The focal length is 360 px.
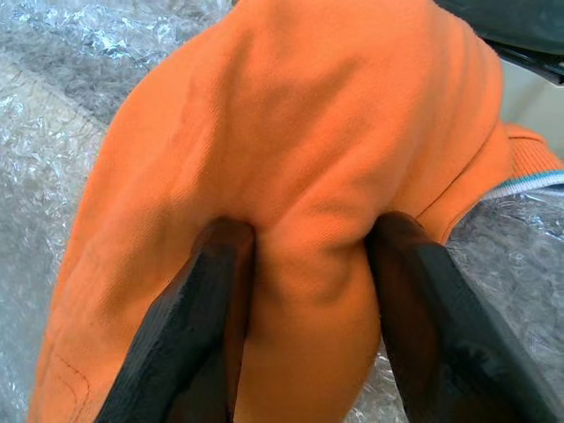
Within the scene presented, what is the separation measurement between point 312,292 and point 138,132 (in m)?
0.06

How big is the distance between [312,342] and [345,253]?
2.2 centimetres

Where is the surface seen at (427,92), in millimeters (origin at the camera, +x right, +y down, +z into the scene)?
(35, -27, 85)

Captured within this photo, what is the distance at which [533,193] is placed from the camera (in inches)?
3.89

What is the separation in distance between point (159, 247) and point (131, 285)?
0.01 metres

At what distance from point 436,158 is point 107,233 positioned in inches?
3.48

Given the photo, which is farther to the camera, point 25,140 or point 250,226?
point 25,140

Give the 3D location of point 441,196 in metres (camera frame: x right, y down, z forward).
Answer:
(0.044, -0.003, 0.099)

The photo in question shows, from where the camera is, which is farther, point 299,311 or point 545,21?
point 545,21

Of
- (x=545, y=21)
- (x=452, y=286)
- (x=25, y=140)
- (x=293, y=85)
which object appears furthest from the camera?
(x=545, y=21)

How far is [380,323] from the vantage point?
88 mm

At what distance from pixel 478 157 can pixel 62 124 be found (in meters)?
0.14

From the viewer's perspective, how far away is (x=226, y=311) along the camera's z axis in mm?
63

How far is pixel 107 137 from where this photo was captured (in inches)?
4.12

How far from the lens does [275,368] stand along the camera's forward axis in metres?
0.09

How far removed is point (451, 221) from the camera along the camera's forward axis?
9.9 cm

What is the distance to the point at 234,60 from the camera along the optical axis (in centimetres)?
8.3

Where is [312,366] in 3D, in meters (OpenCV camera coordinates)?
(0.007, 0.038, 0.085)

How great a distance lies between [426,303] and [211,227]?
5.1 cm

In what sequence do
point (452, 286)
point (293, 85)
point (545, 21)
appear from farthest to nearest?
point (545, 21)
point (293, 85)
point (452, 286)

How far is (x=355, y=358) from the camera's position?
0.09 m

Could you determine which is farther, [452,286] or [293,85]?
[293,85]

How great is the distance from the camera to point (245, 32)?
84 millimetres
